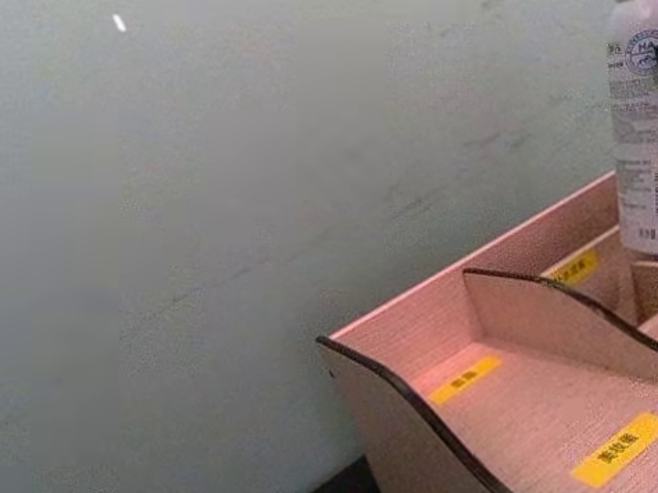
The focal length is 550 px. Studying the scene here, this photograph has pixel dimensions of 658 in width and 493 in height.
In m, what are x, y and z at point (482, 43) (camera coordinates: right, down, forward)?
(0.114, -0.151, 0.415)

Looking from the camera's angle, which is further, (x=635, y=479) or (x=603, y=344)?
(x=603, y=344)

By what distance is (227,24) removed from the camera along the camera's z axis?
0.342 m

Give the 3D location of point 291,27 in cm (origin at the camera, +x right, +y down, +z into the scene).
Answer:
(-2.5, -14.4, 35.8)

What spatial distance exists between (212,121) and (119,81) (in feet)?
0.199

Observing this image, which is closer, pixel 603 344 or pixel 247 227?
pixel 603 344

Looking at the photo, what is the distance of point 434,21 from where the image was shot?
39.6 cm

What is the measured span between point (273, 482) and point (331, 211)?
0.706 feet

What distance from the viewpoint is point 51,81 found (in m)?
0.310

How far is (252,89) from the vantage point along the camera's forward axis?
0.356 m

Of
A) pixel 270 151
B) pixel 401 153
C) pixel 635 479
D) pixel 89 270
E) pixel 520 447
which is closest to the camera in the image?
pixel 635 479

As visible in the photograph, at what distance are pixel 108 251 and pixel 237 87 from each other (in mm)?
134

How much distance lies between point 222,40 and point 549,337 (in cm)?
27.0

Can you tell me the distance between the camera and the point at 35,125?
31.1cm

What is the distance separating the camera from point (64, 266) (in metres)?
0.331

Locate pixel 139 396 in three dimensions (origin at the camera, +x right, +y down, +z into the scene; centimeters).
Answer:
(-13.0, 10.3, 36.6)

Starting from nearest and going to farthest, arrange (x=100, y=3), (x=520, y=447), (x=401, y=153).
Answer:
1. (x=520, y=447)
2. (x=100, y=3)
3. (x=401, y=153)

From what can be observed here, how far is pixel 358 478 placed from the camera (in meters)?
0.422

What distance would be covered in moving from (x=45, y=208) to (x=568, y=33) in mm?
407

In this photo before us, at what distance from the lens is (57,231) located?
0.326 m

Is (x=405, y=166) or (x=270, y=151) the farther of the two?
(x=405, y=166)

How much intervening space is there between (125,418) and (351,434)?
17.6 cm

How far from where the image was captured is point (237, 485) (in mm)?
408
